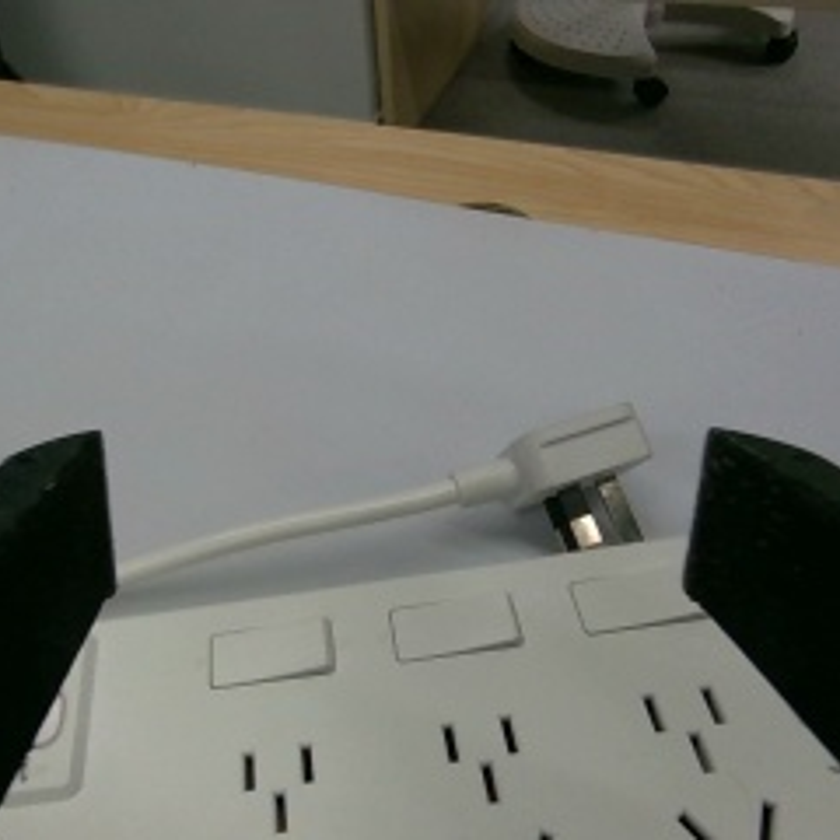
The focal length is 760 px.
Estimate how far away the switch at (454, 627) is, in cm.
17.9
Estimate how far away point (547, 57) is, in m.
1.62
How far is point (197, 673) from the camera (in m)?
0.18
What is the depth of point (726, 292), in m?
0.28
